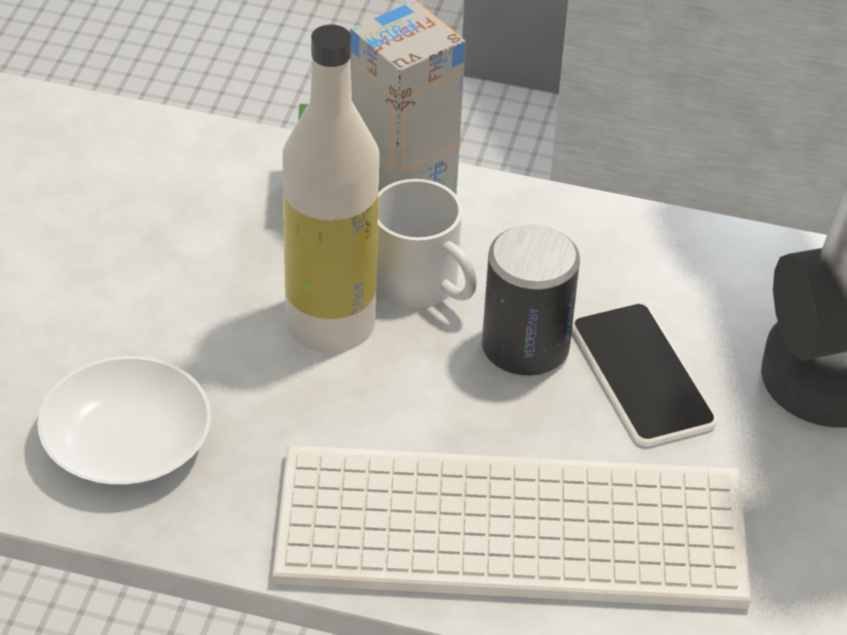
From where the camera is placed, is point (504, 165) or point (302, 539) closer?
point (302, 539)

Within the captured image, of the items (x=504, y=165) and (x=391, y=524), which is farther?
(x=504, y=165)

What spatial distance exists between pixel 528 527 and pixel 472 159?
180.5 cm

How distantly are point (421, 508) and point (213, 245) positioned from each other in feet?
1.170

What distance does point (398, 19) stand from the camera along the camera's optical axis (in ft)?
5.809

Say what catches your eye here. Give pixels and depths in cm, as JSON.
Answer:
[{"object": "keyboard", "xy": [512, 527], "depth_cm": 162.9}, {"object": "bowl", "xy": [124, 420], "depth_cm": 170.7}]

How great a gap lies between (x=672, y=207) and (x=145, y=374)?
20.04 inches

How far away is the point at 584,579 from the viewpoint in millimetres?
1595

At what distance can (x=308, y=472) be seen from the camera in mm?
1658

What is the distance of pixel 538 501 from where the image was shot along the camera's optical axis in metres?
1.649

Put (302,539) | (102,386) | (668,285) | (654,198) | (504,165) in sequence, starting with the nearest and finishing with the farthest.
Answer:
(302,539) → (102,386) → (668,285) → (654,198) → (504,165)

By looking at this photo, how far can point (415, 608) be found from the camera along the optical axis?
1.590m

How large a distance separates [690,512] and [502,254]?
25.4 centimetres

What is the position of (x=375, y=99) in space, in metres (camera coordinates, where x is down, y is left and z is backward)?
(-0.182, 0.040, -1.777)

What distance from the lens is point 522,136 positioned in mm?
3427

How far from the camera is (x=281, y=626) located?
272.7 cm

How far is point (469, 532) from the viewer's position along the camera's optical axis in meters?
1.621

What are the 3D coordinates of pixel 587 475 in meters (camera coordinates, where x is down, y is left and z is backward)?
(0.124, -0.129, -1.669)
